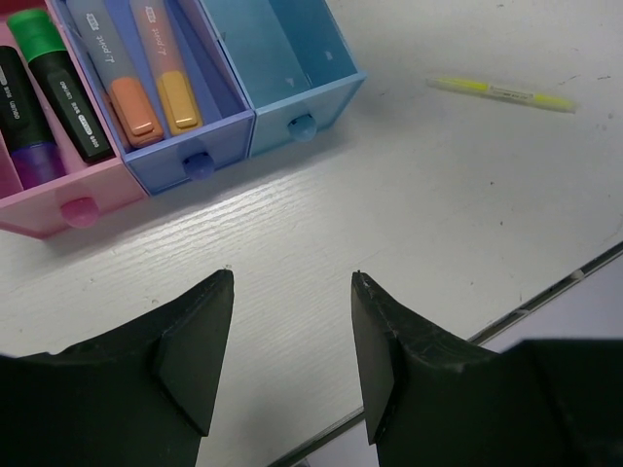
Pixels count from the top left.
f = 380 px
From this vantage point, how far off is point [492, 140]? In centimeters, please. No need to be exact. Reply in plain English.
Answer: From where the picture was taken, point [492, 140] is about 33 cm away.
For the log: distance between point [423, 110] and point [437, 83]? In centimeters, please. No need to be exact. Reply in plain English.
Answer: The distance from point [423, 110] to point [437, 83] is 3 cm.
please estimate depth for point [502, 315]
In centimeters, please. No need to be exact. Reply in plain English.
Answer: From the lens, point [502, 315] is about 31 cm away.
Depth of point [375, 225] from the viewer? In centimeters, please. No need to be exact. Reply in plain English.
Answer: The camera is separated from point [375, 225] by 30 cm.
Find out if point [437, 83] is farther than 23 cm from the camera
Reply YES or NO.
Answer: YES
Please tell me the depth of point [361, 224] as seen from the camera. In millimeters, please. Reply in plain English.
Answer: Along the camera's viewing axis, point [361, 224] is 293 mm out.
